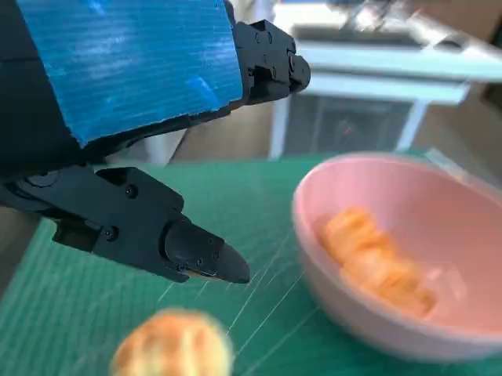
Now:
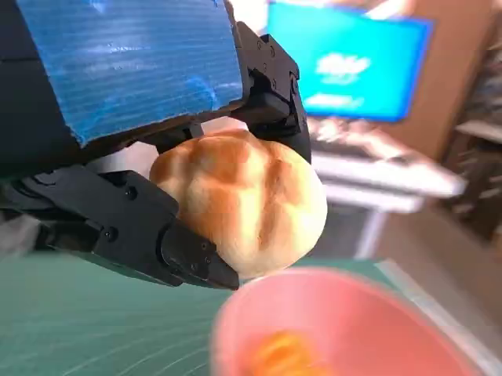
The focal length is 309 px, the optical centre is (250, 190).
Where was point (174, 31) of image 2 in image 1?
on the gripper
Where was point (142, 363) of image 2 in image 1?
[235, 240]
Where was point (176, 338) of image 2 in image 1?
[259, 220]
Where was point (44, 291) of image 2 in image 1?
hidden
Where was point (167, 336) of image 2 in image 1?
[251, 219]
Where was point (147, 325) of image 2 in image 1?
[231, 211]
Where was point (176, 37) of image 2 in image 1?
on the gripper
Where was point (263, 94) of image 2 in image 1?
on the gripper
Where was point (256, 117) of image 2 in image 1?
on the gripper
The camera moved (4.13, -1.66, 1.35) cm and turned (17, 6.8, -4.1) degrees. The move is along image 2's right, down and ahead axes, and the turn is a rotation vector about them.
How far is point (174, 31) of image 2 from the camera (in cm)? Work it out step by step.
Same point in image 1: it moves with the camera, so can't triangulate
Depth ≈ 6.2 cm
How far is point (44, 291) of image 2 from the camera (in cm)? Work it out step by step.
Same point in image 1: hidden, so can't triangulate
Depth ≈ 35.2 cm
